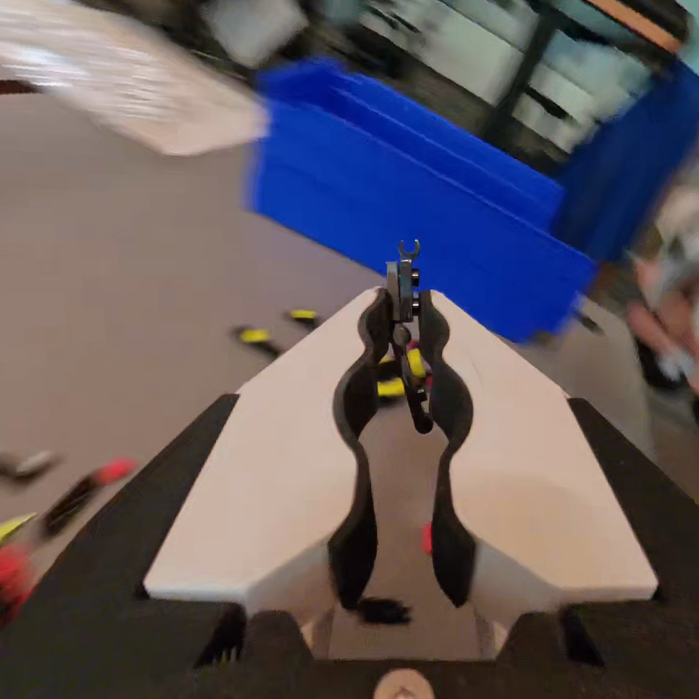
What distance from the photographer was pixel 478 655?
0.219 m

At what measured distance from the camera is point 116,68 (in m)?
0.549

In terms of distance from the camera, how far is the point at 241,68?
3173 millimetres

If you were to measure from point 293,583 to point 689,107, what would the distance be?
2186 millimetres

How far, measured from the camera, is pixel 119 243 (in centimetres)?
34.2

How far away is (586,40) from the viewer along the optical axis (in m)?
1.972

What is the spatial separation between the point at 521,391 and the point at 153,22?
382.9 centimetres

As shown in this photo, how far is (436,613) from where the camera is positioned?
0.227 meters

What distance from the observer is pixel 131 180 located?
40.5 cm

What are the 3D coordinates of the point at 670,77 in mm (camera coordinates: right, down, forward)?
(1038, -874, 1537)

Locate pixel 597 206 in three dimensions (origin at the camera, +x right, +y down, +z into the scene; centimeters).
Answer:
(90.8, -52.1, 176.8)

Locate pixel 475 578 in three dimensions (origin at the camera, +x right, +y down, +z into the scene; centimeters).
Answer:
(1.8, 3.2, 7.0)

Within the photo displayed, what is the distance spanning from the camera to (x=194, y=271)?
35.0cm

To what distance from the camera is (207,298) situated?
0.334m

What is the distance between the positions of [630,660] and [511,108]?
5.712 ft

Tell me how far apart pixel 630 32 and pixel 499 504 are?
5.727 ft
